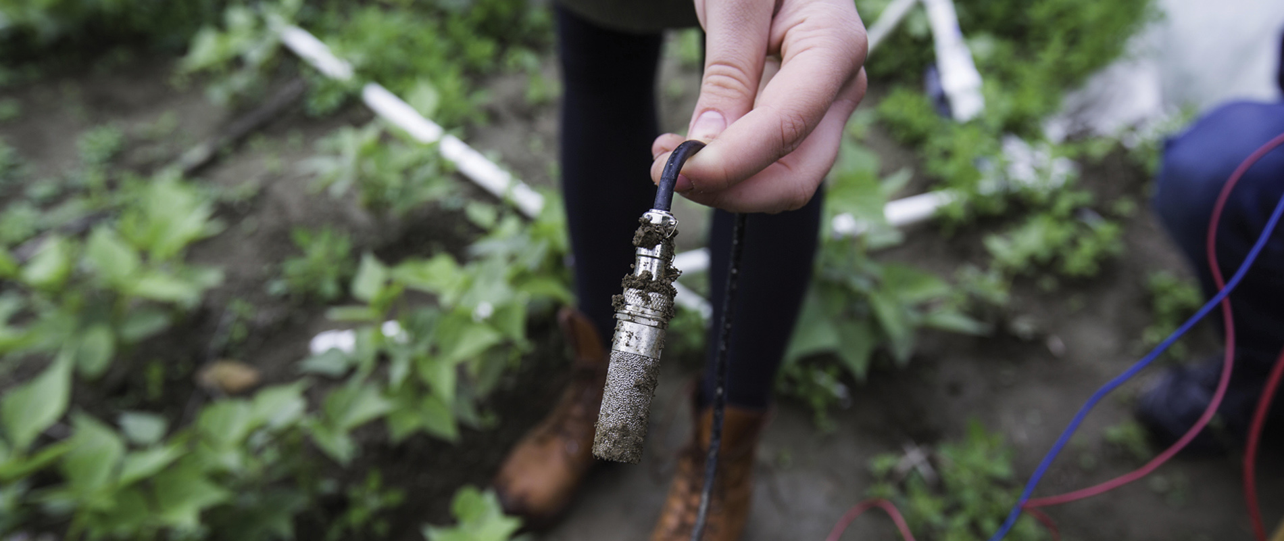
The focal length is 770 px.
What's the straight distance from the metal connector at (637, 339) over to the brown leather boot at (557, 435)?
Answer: Going straight from the metal connector at (637, 339) to the brown leather boot at (557, 435) covers 48.3 cm.
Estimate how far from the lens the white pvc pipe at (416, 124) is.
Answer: By my estimate, the white pvc pipe at (416, 124) is 121.4 cm from the camera.
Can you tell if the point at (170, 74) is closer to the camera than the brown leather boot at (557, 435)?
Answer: no
